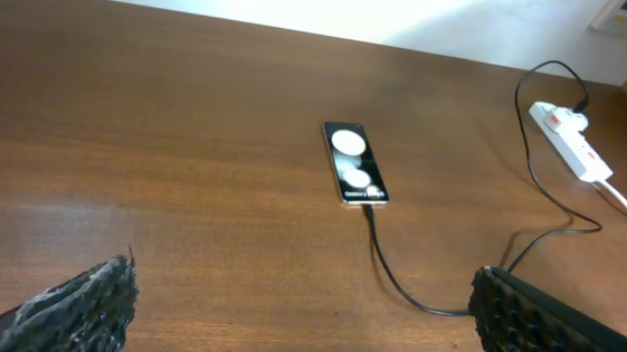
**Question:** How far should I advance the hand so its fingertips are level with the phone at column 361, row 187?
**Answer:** Something like 38.1 cm.

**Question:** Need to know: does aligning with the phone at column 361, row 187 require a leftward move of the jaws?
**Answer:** no

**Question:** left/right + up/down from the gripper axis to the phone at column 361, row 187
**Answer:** The gripper should go 7.2 cm right and 20.2 cm down.

